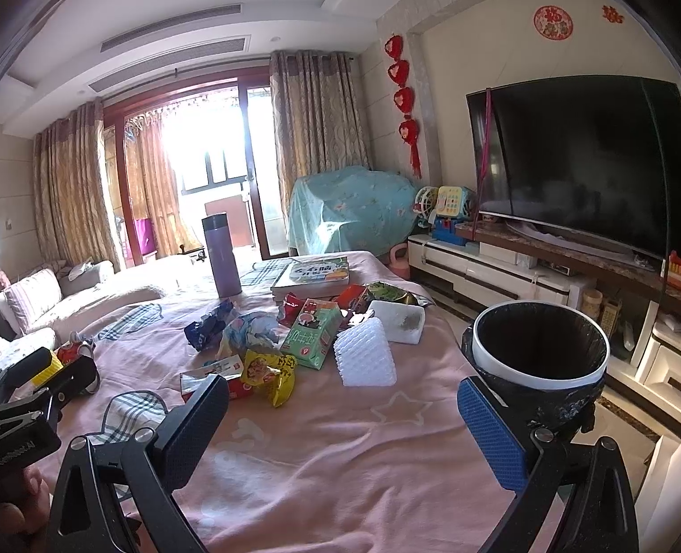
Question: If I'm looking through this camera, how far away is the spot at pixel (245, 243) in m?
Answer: 3.6 m.

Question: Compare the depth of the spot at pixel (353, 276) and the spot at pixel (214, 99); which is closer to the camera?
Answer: The spot at pixel (353, 276).

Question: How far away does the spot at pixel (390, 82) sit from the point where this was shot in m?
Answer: 1.9 m.

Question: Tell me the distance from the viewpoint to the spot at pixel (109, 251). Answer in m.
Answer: 1.8 m.

